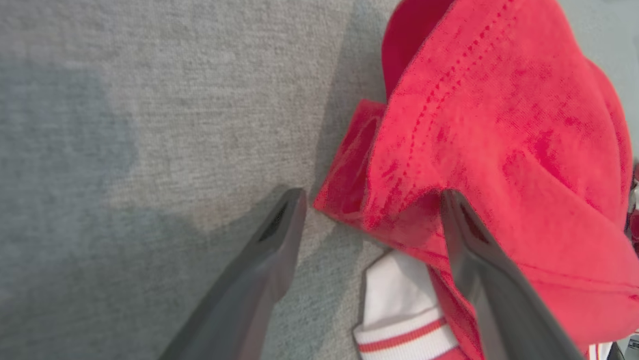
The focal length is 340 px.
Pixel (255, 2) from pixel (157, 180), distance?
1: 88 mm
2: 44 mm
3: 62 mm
3
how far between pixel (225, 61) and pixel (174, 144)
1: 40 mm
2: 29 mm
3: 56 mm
2
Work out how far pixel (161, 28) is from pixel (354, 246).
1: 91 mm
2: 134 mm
1
